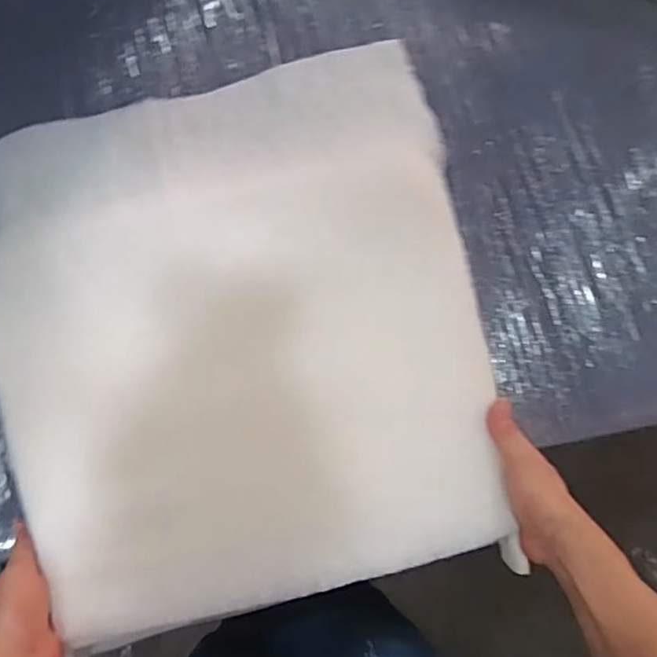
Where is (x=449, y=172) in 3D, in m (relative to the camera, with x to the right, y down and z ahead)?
(0.121, -0.164, 0.643)

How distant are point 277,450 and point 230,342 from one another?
113mm

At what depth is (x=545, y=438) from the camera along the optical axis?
64.7cm

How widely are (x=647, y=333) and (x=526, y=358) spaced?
0.444 feet

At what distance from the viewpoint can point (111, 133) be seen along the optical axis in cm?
54.5

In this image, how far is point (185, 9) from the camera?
617mm

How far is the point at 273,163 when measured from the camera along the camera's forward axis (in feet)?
1.787

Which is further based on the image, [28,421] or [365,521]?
[365,521]

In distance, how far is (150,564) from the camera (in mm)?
480

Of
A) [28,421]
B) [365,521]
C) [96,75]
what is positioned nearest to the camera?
[28,421]

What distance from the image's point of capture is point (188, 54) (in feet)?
2.011

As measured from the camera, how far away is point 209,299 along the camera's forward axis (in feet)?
1.693

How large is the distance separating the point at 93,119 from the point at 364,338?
1.142ft

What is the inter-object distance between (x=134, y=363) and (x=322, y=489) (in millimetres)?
213

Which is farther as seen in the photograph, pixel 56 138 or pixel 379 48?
pixel 379 48

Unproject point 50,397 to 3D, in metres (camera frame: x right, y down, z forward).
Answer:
(-0.254, 0.063, 0.478)

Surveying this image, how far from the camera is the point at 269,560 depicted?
0.511 metres

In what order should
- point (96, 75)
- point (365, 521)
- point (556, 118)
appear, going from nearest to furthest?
point (365, 521) < point (96, 75) < point (556, 118)

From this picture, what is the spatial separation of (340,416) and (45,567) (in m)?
0.305

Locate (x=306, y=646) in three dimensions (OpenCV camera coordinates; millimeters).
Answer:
(-26, 342, 589)

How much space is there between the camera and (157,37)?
1.996 ft

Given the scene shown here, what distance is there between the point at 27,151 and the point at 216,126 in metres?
0.188

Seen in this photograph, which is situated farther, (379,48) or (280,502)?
(379,48)
